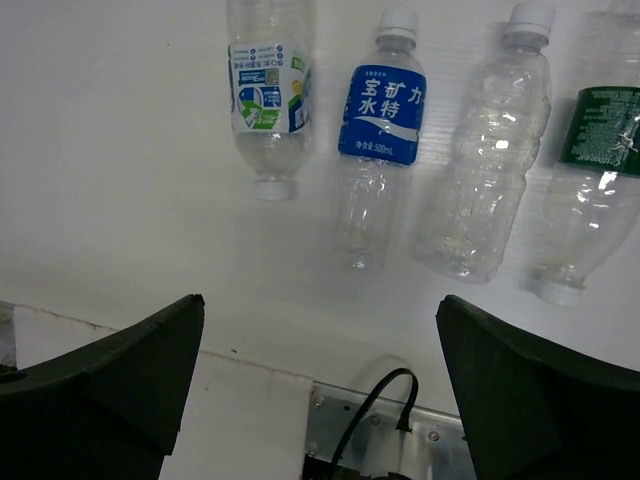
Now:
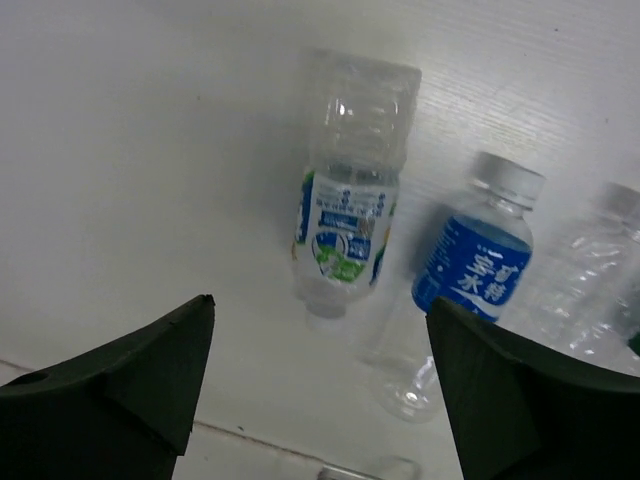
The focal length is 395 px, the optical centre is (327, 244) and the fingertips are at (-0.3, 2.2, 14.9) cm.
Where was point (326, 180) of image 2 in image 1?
[238, 46]
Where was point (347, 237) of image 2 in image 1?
[260, 88]
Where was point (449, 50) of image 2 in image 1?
out of view
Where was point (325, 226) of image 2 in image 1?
[243, 84]
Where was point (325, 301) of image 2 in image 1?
[264, 160]
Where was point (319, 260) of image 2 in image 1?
[244, 115]
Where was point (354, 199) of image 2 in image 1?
[259, 55]
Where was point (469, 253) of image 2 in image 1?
[362, 82]
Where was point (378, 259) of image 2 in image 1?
[294, 108]
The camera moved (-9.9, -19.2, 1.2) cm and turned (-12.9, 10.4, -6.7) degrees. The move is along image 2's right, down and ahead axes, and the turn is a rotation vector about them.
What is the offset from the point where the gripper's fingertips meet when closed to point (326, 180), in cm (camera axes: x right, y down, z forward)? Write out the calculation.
Match in image 1: (238, 46)
Lens distortion: small
With the camera's turn undone = (238, 46) rotated by (12.9, -10.4, 6.7) degrees = (172, -116)
Shift in y = -116 - 180 = -296 px
Pixels from centre = -116 - 244 = -360 px
Depth = (focal length * move down - pixels from centre * move ahead) / shift = (395 * (-19.2) - (-360) * 1.2) / (-296) = (-7584 - (-432)) / (-296) = -7152 / (-296) = 24.2 cm
Right of the camera = (x - centre x) * depth / focal length = (326 - 327) * 24.2 / 395 = -0.1 cm
Down from the camera = (y - centre y) * depth / focal length = (180 - 244) * 24.2 / 395 = -3.9 cm
Offset = (right, down, depth) - fingertips = (-0.1, -3.9, 24.2) - (-0.3, 2.2, 14.9) = (0.2, -6.1, 9.3) cm
If I closed now, would that point be between the fingertips? no
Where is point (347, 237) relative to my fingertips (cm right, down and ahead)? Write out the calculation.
Match in image 1: (260, 88)
Lens distortion: small
With the camera's turn undone = (260, 88) rotated by (12.9, -10.4, 6.7) degrees = (197, -52)
Shift in y = -52 - 237 = -289 px
Pixels from centre = -52 - 244 = -296 px
Depth = (focal length * move down - pixels from centre * move ahead) / shift = (395 * (-19.2) - (-296) * 1.2) / (-289) = (-7584 - (-355.2)) / (-289) = -7228.8 / (-289) = 25.0 cm
Right of the camera = (x - centre x) * depth / focal length = (347 - 327) * 25.0 / 395 = 1.3 cm
Down from the camera = (y - centre y) * depth / focal length = (237 - 244) * 25.0 / 395 = -0.4 cm
Offset = (right, down, depth) - fingertips = (1.3, -0.4, 25.0) - (-0.3, 2.2, 14.9) = (1.6, -2.6, 10.1) cm
If I closed now, would that point be between the fingertips? no
